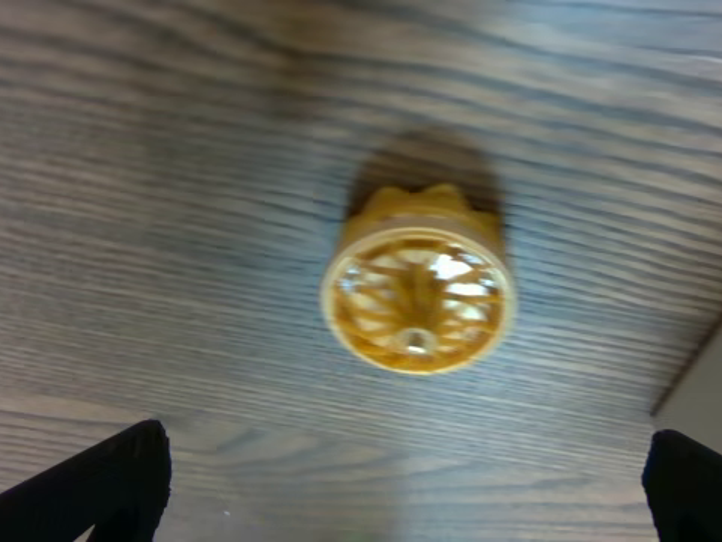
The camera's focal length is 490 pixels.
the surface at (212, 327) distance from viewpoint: 17.6 centimeters
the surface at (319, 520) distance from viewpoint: 24.3 centimeters
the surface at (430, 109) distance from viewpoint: 12.1 centimeters
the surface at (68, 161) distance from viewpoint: 14.6 centimeters
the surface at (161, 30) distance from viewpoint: 12.1 centimeters
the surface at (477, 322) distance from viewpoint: 12.7 centimeters
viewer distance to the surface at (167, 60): 12.4 centimeters
